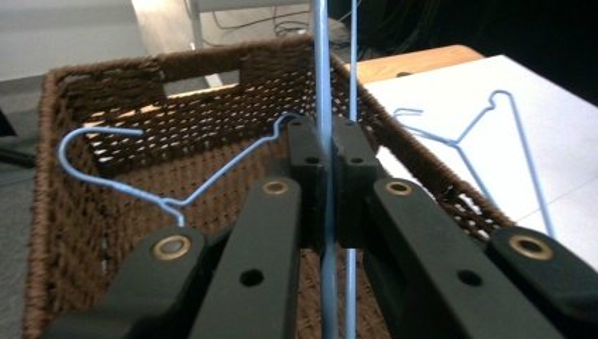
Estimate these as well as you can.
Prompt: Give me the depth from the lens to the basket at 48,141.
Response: 20.5 centimetres

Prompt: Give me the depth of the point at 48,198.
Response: 17.3 centimetres

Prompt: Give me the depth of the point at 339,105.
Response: 33.3 centimetres

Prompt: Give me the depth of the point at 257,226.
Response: 6.6 centimetres

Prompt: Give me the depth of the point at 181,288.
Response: 5.3 centimetres

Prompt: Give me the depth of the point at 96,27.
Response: 138.7 centimetres

